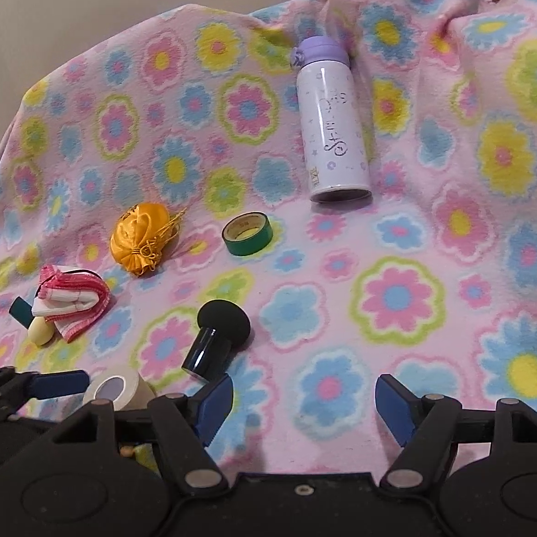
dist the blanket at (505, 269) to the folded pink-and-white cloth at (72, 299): 36.4 centimetres.
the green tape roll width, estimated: 4.6 centimetres.
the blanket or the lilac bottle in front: The blanket.
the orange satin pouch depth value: 32.2 centimetres.
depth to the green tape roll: 34.3 centimetres.
